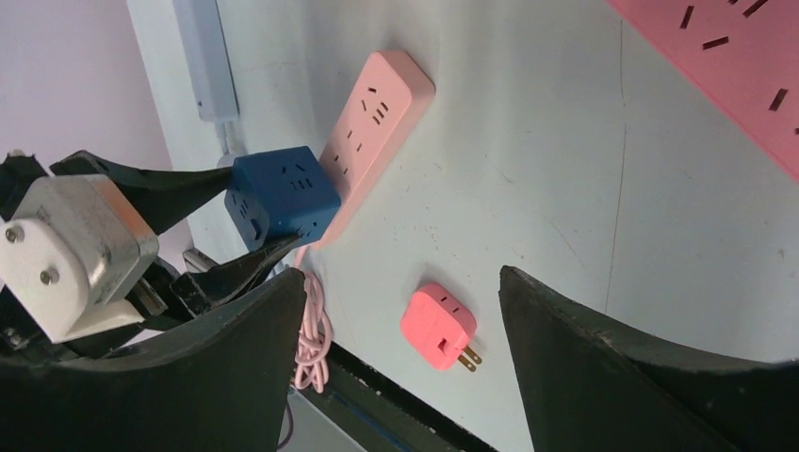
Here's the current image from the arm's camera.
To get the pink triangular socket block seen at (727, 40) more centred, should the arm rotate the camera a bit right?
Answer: Yes.
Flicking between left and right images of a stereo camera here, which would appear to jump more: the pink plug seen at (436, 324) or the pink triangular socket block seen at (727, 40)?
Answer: The pink triangular socket block.
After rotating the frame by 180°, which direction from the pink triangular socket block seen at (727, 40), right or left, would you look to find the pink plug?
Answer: Right.
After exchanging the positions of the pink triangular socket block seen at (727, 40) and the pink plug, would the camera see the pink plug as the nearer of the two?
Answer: Yes.
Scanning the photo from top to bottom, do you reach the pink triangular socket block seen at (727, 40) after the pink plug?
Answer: No.
